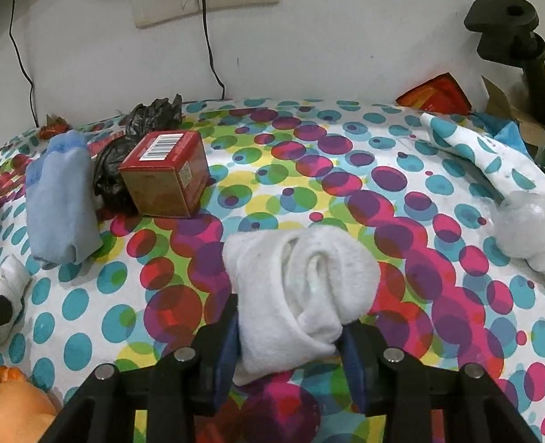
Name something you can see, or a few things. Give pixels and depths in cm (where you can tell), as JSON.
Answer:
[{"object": "orange toy", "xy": [18, 417]}, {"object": "black bag", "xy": [112, 168], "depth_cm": 16.2}, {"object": "red box", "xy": [167, 173], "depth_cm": 15.3}, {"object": "black clamp stand", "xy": [513, 34]}]

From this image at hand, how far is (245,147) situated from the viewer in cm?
23.2

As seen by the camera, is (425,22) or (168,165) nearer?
(168,165)

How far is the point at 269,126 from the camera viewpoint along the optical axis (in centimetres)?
25.4

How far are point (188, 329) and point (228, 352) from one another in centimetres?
5.6

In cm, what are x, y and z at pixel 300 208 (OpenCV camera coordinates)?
(1.8, -0.9, 17.7)

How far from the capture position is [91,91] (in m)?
0.305

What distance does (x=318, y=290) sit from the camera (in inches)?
3.39

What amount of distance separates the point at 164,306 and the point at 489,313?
0.589 ft

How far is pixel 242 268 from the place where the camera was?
10.4cm

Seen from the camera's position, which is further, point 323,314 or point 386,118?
point 386,118

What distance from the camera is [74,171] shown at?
0.150 m

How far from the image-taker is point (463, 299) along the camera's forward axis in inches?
4.64

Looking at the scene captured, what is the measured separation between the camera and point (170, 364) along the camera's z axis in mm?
68

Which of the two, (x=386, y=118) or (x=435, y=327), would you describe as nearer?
(x=435, y=327)

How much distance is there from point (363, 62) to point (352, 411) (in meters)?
0.310

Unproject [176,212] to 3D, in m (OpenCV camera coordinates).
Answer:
(-0.064, -0.006, 0.176)

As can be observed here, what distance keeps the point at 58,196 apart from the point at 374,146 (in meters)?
0.246
